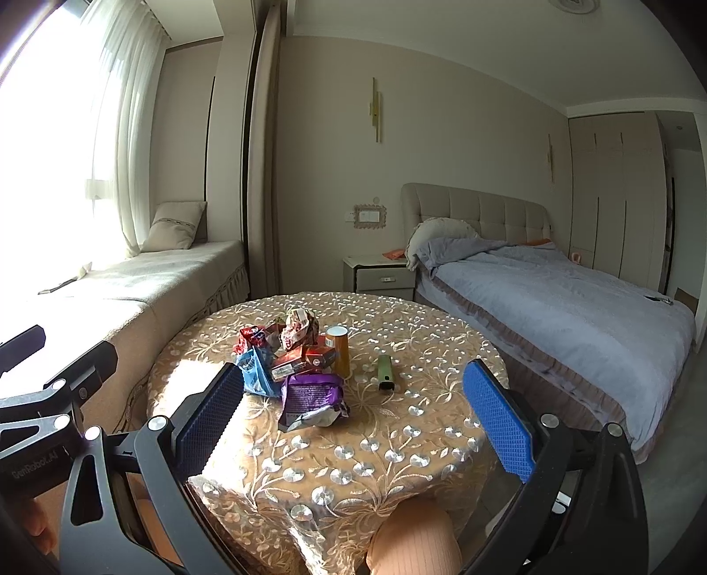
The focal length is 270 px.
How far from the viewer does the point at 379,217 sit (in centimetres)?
216.9

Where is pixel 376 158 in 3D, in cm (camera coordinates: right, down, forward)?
(19.7, -107.2, 202.0)

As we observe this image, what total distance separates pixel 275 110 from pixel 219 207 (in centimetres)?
89.5

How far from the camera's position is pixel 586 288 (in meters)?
1.152

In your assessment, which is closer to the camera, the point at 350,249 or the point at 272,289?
the point at 272,289

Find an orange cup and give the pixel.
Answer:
(340,349)

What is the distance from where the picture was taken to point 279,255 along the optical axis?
6.807ft

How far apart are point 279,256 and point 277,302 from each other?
132.4 cm

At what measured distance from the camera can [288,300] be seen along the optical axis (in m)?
0.843

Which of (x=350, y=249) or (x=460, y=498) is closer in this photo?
(x=460, y=498)

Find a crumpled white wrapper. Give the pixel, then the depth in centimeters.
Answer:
(300, 327), 43.7 centimeters

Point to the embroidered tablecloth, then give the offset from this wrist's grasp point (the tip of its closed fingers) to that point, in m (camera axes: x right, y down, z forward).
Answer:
[353,460], offset (0.000, 0.170, 0.156)

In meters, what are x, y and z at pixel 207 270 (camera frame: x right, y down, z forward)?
(-0.543, -0.075, 0.919)

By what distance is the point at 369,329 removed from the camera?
25.98 inches

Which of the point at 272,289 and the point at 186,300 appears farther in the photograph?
the point at 272,289

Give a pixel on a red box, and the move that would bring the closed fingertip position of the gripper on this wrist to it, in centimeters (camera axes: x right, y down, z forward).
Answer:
[294,365], offset (-8.4, 6.9, 24.1)

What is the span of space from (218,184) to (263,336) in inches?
56.88

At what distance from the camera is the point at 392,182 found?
6.902 ft

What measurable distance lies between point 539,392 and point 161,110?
271.1 cm

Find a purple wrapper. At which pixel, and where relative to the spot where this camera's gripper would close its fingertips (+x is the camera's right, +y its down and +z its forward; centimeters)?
(311,396), offset (-5.6, 10.6, 21.7)

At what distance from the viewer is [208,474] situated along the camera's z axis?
0.237 metres

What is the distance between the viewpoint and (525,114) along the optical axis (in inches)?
84.06
